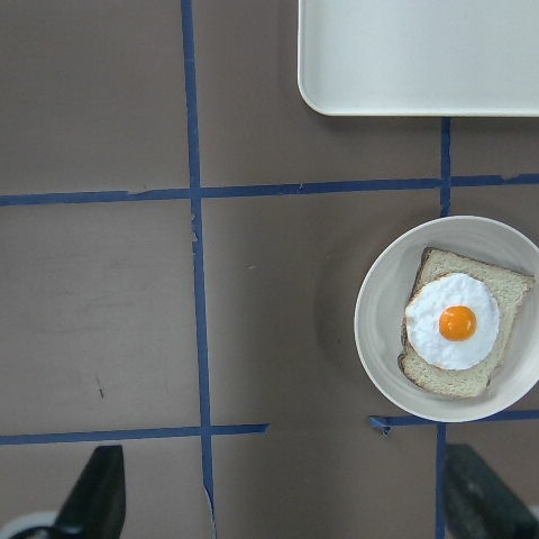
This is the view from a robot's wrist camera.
What's the actual width across the plate at (480, 238)?
=> Around 198 millimeters across.
How far away from the viewer does the bread sit?
=> 495 millimeters.
